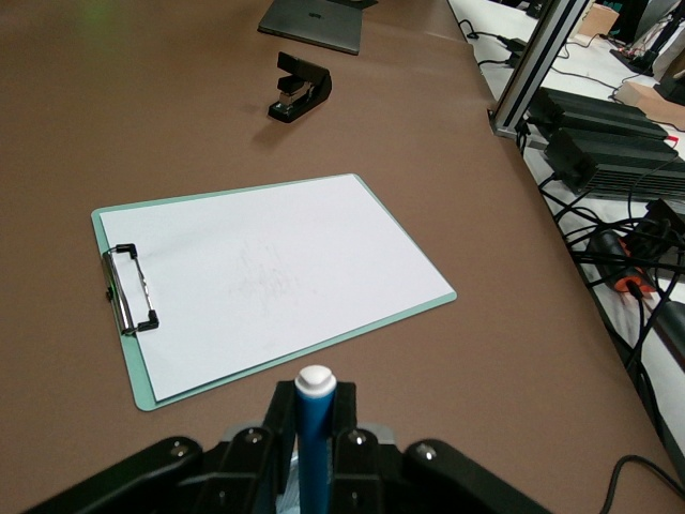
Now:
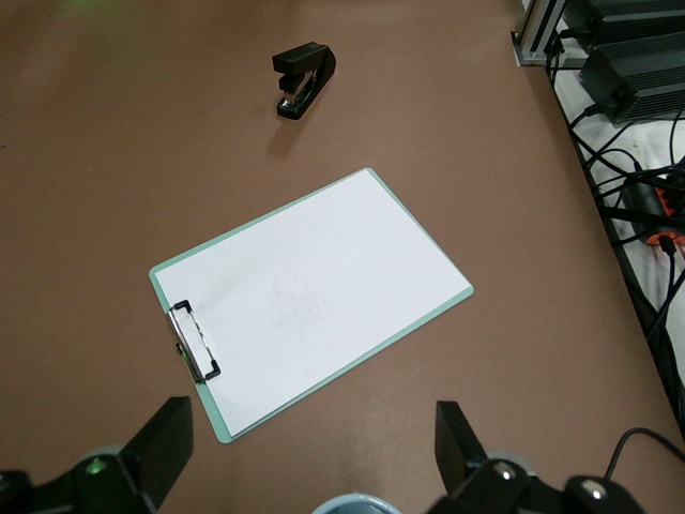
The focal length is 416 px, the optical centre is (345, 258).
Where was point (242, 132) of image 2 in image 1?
[229, 119]
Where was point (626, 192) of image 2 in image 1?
[592, 243]
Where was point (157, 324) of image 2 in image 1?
[88, 265]
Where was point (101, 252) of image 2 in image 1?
[37, 182]
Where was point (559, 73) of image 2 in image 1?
[526, 148]
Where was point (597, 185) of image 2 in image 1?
[565, 235]
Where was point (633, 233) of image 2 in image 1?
[600, 277]
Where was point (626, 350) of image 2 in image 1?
[608, 377]
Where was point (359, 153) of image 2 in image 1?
[346, 162]
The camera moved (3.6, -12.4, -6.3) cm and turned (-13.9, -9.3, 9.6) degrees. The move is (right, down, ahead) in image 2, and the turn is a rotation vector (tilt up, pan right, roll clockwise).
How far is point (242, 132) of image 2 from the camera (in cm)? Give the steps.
Same point in image 1: (229, 119)
Lens distortion: small
With the camera's turn undone = (229, 119) rotated by (13.9, 9.3, -9.6) degrees = (259, 21)
Disparity in y = 21 − 132 = -111 px
Pixels from centre = 21 − 258 = -237 px
Depth = (focal length × move down − pixels from centre × move ahead) / disparity = (416 × (-12.4) − (-237) × (-6.3)) / (-111) = (-5158.4 − 1493.1) / (-111) = -6651.5 / (-111) = 59.9 cm
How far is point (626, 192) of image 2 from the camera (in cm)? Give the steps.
Same point in image 1: (592, 243)
Lens distortion: small
With the camera's turn undone = (592, 243) rotated by (13.9, 9.3, -9.6) degrees = (695, 74)
Disparity in y = 74 − 192 = -118 px
Pixels from centre = 74 − 258 = -184 px
Depth = (focal length × move down − pixels from centre × move ahead) / disparity = (416 × (-12.4) − (-184) × (-6.3)) / (-118) = (-5158.4 − 1159.2) / (-118) = -6317.6 / (-118) = 53.5 cm
